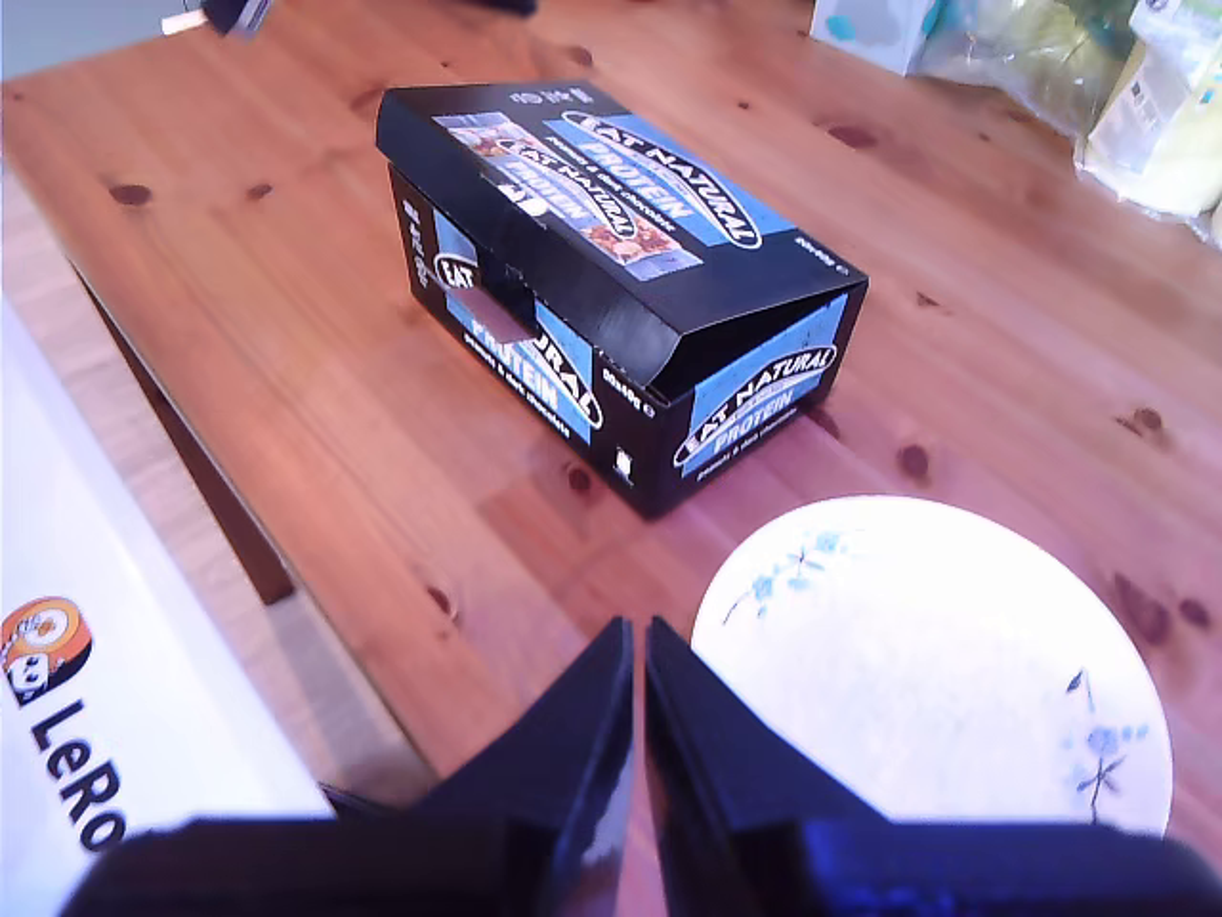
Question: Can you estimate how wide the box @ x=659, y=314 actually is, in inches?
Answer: Looks like 6.5 in.

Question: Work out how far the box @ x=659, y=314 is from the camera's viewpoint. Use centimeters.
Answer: That's 36.1 cm.

